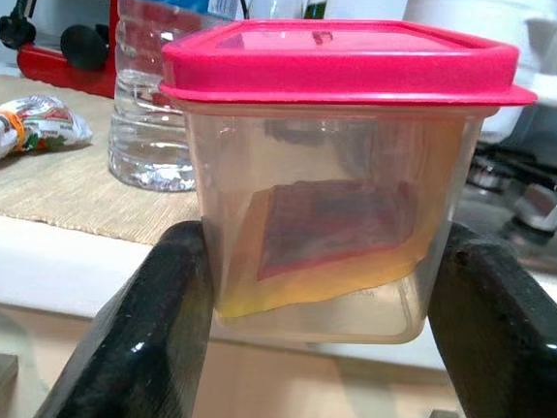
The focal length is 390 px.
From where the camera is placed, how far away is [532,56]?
43.9cm

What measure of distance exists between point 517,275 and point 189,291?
0.057 meters

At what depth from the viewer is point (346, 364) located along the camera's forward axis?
187mm

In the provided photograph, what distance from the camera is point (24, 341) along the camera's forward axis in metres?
0.182

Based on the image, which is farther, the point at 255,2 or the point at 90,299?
the point at 255,2

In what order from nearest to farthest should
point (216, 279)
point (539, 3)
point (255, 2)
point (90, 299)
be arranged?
point (216, 279), point (90, 299), point (539, 3), point (255, 2)

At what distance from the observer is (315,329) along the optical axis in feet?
0.322

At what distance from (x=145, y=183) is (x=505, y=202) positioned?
263 mm

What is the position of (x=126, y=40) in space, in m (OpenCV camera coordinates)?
(-0.075, -0.084, 0.194)

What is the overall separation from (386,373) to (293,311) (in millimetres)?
118

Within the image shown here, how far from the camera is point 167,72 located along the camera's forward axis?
0.213 ft

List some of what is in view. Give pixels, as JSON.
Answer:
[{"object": "clear plastic tub", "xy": [328, 239]}]

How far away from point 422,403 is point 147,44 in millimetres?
228

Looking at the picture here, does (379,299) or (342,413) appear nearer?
(379,299)

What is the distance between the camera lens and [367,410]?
20.0 cm

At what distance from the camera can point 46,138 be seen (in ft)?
0.818

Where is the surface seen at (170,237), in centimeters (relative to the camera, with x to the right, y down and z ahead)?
(-2.3, 0.6, 8.6)

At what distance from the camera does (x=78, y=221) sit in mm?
179
